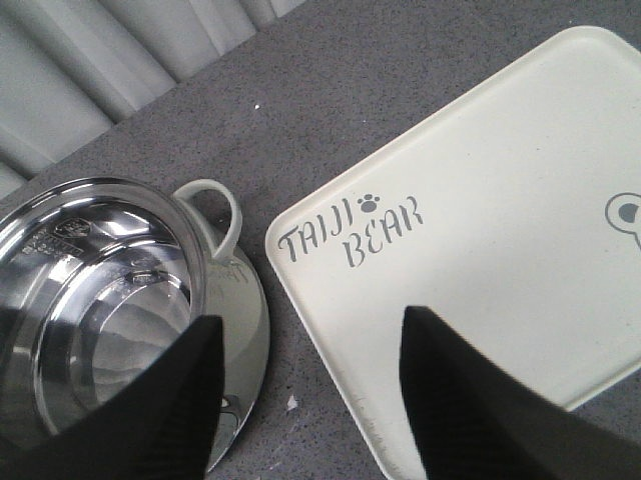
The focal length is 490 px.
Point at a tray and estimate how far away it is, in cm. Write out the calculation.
Location: (493, 217)
Endpoints: (432, 115), (585, 400)
Size in pixels = √((585 − 432)² + (400 − 115)²) = 323 px
Physical size ≈ 27.0 cm
Distance = focal length × physical size ÷ size in pixels = 490 × 27.0 ÷ 323 = 41.0 cm
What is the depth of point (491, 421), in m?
0.072
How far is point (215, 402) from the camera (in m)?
0.110
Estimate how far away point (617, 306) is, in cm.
37.0
